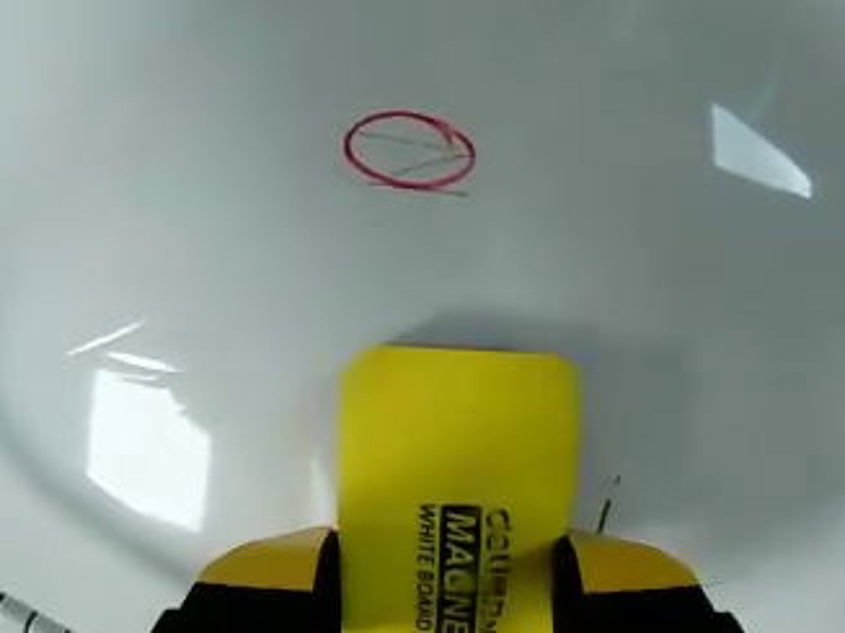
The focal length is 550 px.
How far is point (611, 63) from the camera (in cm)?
14.6
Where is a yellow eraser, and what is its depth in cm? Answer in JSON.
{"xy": [461, 437], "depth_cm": 10.1}
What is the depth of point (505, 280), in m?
0.138
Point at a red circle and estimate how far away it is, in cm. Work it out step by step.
Position in the image: (443, 127)
Opposite edges: (344, 149), (474, 149)
Size in pixels = 474 - 344 = 130 px
Physical size ≈ 3.4 cm
Depth = focal length * physical size / size in pixels = 550 * 3.4 / 130 = 14.4 cm
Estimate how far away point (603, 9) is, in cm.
14.7
